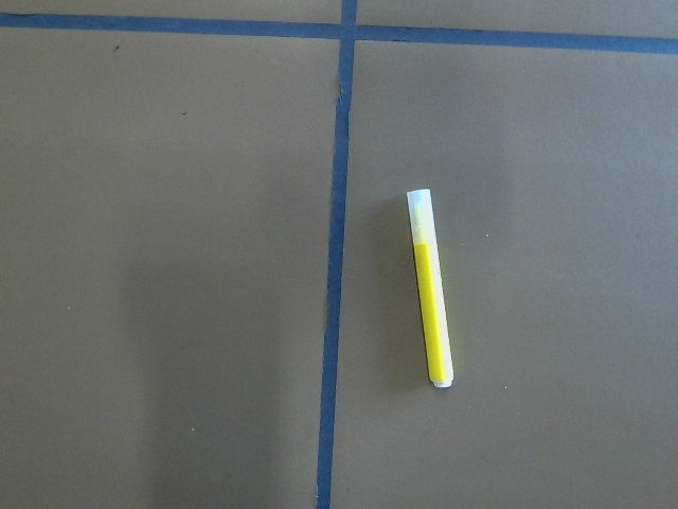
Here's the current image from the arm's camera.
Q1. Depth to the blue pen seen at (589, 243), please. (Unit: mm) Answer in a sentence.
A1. I can't find the blue pen in this picture.

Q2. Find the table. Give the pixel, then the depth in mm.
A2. (160, 317), 343 millimeters

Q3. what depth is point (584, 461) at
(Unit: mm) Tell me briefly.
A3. 337 millimeters or so.

